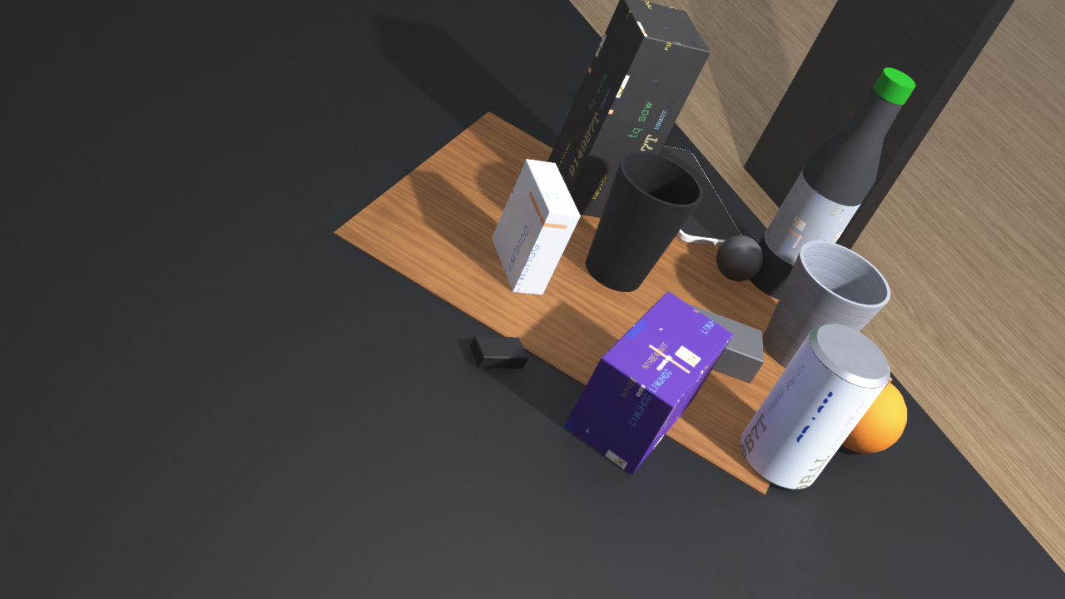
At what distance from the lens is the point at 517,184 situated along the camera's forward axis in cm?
103.4

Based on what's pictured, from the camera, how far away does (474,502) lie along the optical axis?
83.6cm

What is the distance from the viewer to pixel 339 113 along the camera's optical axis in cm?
113.7

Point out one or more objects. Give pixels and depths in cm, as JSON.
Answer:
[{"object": "bottle", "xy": [831, 183], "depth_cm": 109.0}]

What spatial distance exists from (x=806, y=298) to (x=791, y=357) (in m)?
0.063

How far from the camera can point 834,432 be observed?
0.919 meters

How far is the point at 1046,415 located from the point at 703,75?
1.156m

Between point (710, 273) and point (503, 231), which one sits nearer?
point (503, 231)

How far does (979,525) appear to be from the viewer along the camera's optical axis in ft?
3.339

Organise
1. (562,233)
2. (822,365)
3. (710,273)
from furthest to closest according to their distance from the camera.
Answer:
(710,273)
(562,233)
(822,365)

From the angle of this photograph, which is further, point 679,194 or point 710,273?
point 710,273

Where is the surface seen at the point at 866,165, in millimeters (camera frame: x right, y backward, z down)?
(291, -1082, -116)

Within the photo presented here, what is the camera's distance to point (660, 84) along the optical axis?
3.514 ft

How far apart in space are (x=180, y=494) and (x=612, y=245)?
44.2 centimetres

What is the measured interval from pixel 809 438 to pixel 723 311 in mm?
217

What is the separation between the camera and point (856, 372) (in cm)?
89.3

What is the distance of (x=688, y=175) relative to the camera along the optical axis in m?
1.063

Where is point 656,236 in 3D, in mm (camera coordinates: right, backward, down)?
(104, -1037, -52)
